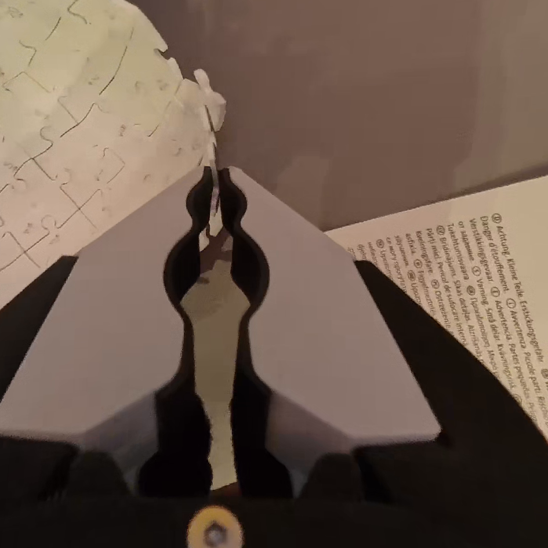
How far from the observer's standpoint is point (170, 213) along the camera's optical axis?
10.5 cm

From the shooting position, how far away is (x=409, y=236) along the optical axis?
158mm

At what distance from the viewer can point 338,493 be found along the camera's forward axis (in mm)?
62

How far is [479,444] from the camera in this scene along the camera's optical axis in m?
0.07

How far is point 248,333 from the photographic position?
0.08 meters

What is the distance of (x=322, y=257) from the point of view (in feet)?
0.32

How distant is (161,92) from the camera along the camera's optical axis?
13.7 cm

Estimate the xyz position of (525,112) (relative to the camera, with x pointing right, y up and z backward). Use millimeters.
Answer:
(69, 47, -137)

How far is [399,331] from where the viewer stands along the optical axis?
85mm

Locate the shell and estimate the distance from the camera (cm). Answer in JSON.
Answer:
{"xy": [31, 142], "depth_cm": 14.0}

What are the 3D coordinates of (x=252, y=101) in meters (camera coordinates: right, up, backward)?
(-0.009, 0.062, -0.159)
